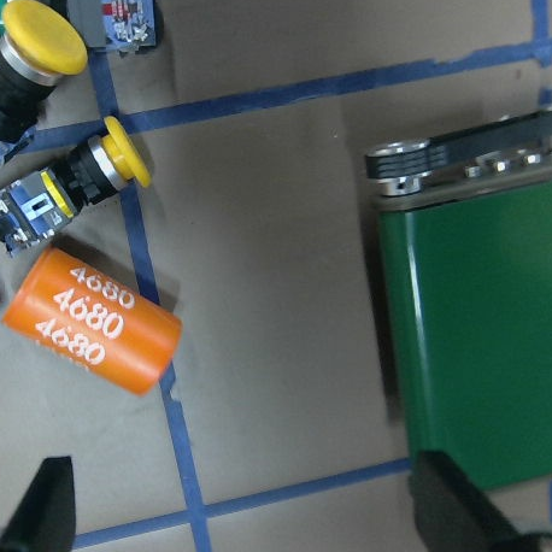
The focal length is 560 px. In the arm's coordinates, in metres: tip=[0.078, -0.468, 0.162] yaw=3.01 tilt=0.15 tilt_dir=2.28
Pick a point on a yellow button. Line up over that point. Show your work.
Yellow button: at (41, 34)
Spot straight below the gripper: (186, 307)
Gap right in the image ≈ -0.061 m
Gap up in the image ≈ 0.135 m
Image right, in the arm's axes = (cos(yaw), sin(yaw)) = (cos(3.01), sin(3.01)) = (-0.991, 0.131)
Image up, in the arm's axes = (-sin(yaw), cos(yaw)) = (-0.131, -0.991)
Move = gap right × image right + gap up × image up = -0.061 × (-0.991, 0.131) + 0.135 × (-0.131, -0.991) = (0.043, -0.142) m
Goal = tip + move = (0.078, -0.468) + (0.043, -0.142) = (0.121, -0.610) m
Length of the move = √(0.043² + (-0.142)²) = 0.148 m
Lined up before moving (within 0.02 m)? 0.148 ≥ 0.02, so no
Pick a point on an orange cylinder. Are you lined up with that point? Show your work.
Orange cylinder: at (68, 307)
Spot straight below the gripper: (186, 307)
Gap right in the image ≈ -0.061 m
Gap up in the image ≈ 0.016 m
Image right, in the arm's axes = (cos(yaw), sin(yaw)) = (cos(3.01), sin(3.01)) = (-0.991, 0.131)
Image up, in the arm's axes = (-sin(yaw), cos(yaw)) = (-0.131, -0.991)
Move = gap right × image right + gap up × image up = -0.061 × (-0.991, 0.131) + 0.016 × (-0.131, -0.991) = (0.058, -0.024) m
Goal = tip + move = (0.078, -0.468) + (0.058, -0.024) = (0.136, -0.492) m
Length of the move = √(0.058² + (-0.024)²) = 0.063 m
Lined up (within 0.02 m)? 0.063 ≥ 0.02, so no
